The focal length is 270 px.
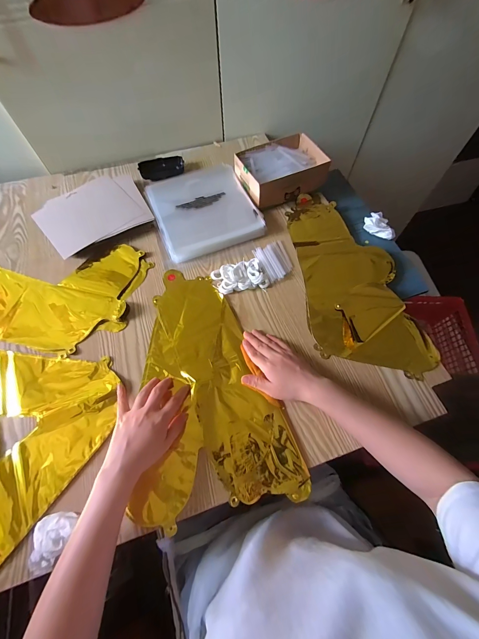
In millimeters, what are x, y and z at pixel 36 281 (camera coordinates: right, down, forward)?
(-419, -79, 554)

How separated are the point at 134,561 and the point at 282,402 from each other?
67.5cm

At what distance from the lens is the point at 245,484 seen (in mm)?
385

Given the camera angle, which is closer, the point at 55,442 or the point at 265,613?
the point at 265,613

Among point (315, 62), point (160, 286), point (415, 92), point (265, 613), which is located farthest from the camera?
point (415, 92)

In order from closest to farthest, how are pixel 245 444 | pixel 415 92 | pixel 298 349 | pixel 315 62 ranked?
pixel 245 444, pixel 298 349, pixel 315 62, pixel 415 92

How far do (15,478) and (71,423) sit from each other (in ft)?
0.325

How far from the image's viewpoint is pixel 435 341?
0.917m

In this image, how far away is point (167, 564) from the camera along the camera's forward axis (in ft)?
1.907

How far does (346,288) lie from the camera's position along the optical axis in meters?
0.531

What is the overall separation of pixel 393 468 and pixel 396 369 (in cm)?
16.8

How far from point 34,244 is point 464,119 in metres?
1.701

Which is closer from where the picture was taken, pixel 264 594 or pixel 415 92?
pixel 264 594

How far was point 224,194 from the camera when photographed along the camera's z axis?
0.624 meters

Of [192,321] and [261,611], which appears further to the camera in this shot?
[192,321]

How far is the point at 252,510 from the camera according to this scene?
1.713 ft

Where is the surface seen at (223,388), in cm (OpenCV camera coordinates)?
(-2.7, 11.4, 44.8)

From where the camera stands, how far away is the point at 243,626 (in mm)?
212

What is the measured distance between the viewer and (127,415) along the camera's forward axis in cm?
39.7

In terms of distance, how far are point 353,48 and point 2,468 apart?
1.162m

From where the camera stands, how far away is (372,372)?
467mm

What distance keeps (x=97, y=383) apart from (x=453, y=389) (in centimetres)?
84.9

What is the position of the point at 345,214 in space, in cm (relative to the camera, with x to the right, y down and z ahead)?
(25.7, -25.3, 65.1)
